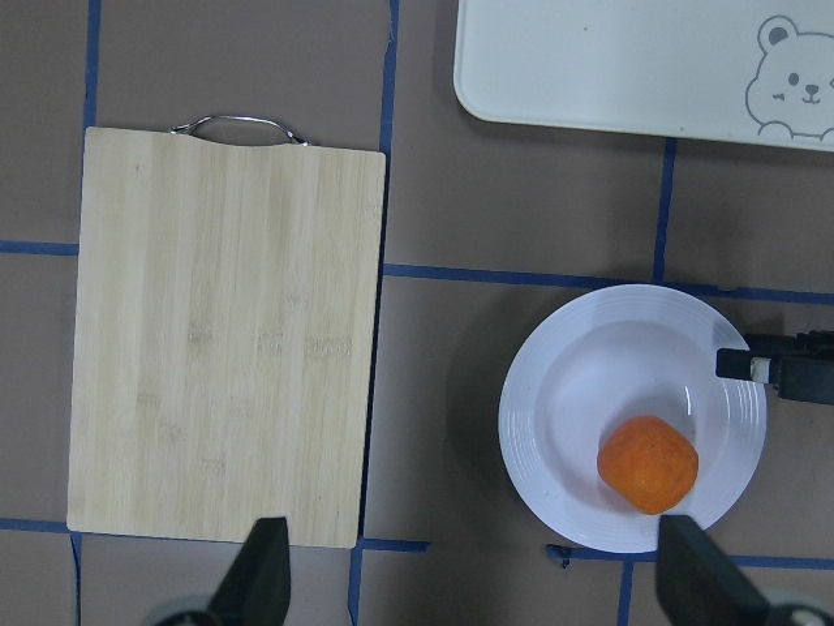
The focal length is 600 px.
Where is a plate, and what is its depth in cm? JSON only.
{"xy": [627, 351], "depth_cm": 51.5}
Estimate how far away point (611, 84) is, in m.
0.502
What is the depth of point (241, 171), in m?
0.481
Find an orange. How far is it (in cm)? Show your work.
Position in the image: (647, 459)
Edge pixels: (623, 495), (676, 431)
Apparent size = √((676 - 623)² + (495 - 431)²) = 83 px
Actual size ≈ 6.6 cm
Depth = focal length × actual size / apparent size = 600 × 6.6 / 83 = 47.7 cm
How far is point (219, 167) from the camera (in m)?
0.480
